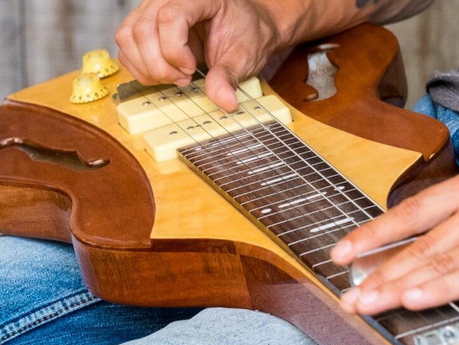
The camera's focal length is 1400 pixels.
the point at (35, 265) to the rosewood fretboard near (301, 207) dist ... 0.4 m.
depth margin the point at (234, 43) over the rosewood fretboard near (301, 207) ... 0.3 m.
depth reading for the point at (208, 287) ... 1.4 m.
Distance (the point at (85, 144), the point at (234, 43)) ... 0.2 m.
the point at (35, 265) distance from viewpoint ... 1.7 m.
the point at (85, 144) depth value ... 1.7 m.
